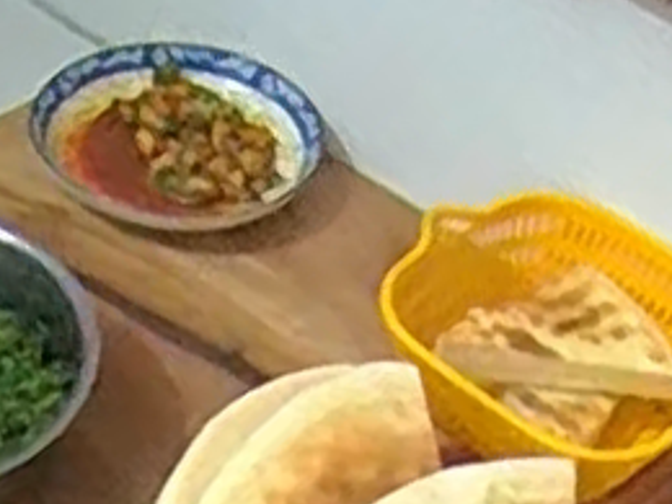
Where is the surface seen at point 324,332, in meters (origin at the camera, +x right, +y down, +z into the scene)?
(-0.007, 0.046, 0.894)

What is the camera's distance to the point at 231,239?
0.918 metres

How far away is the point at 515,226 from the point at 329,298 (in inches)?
4.50

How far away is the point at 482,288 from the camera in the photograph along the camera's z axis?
2.883 ft

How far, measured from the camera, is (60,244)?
0.922 meters

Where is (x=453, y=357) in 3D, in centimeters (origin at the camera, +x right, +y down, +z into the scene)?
(6.0, 5.4, 80.5)

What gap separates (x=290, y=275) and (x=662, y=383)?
22.3 cm

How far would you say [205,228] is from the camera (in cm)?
91.5

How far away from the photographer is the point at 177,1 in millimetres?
1388

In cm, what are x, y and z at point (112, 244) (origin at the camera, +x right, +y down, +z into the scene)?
(-13.2, -0.5, 91.3)

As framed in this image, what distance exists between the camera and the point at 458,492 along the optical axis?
0.698 metres

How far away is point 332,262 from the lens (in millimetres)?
915

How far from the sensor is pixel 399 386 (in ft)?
2.430

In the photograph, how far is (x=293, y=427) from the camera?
715 mm
